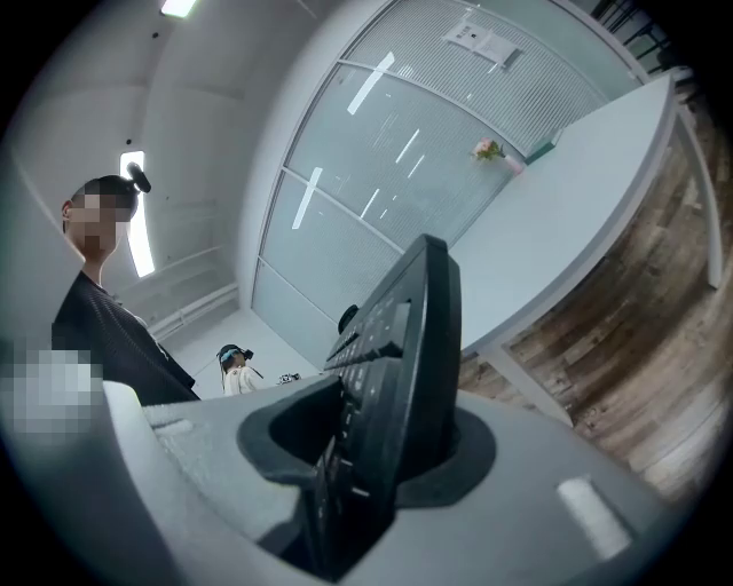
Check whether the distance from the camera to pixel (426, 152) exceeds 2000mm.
no
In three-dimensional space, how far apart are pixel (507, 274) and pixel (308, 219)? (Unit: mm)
Looks like 1583mm.
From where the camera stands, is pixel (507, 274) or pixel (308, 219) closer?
The nearer one is pixel (507, 274).
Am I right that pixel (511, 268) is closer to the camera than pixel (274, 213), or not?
yes
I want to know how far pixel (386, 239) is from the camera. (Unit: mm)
That's 1334mm.
